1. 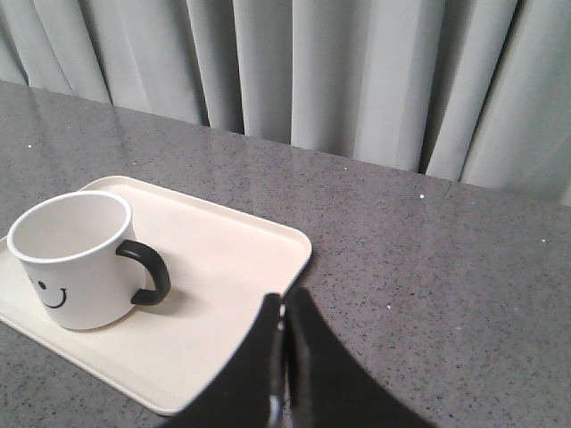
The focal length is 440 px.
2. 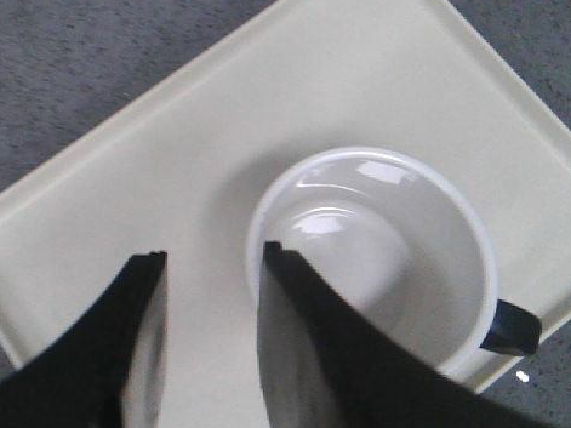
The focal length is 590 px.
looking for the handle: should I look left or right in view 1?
left
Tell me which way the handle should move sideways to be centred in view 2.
left
